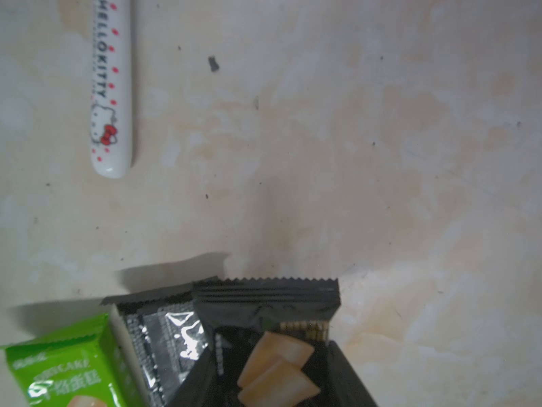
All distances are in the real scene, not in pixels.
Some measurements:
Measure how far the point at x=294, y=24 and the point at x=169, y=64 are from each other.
57 millimeters
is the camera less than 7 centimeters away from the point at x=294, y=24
No
